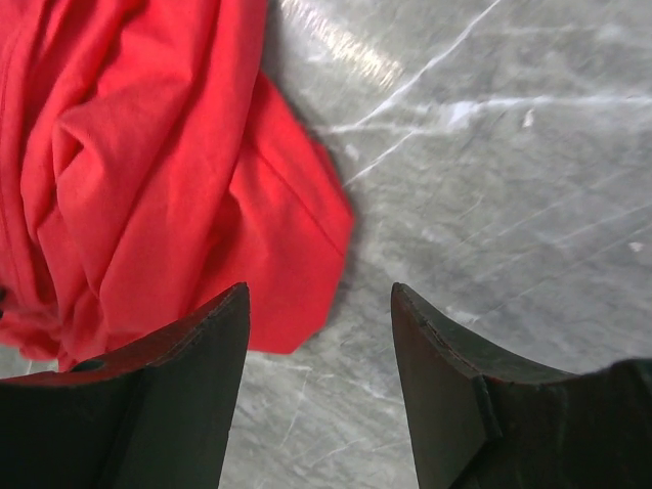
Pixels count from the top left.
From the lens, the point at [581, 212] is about 18.4 centimeters away.
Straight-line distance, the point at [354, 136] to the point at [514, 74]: 7.8 centimeters.
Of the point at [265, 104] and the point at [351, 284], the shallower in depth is the point at [265, 104].
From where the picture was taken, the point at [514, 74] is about 17.7 centimeters away.
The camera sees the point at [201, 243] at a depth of 19.5 centimeters.
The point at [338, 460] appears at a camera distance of 26.2 centimeters.
